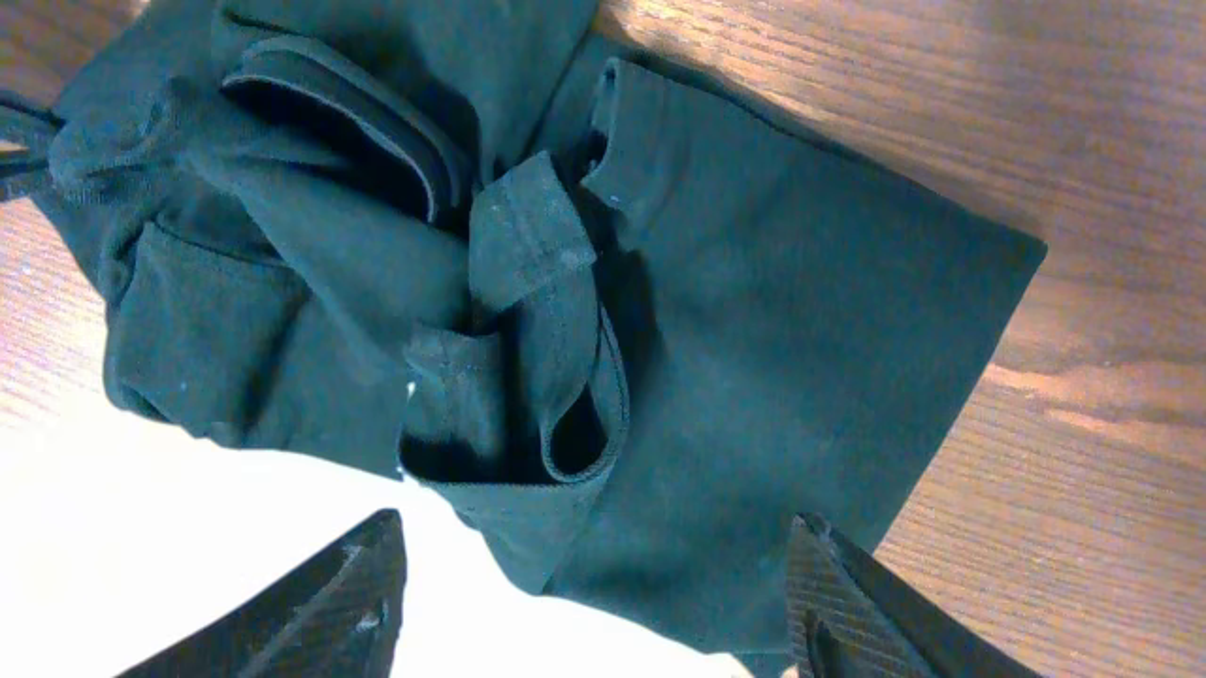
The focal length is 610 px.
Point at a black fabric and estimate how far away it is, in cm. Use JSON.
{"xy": [472, 255], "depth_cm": 20.5}
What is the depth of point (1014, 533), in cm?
24.6
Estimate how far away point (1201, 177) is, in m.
0.230
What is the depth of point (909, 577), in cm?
25.1
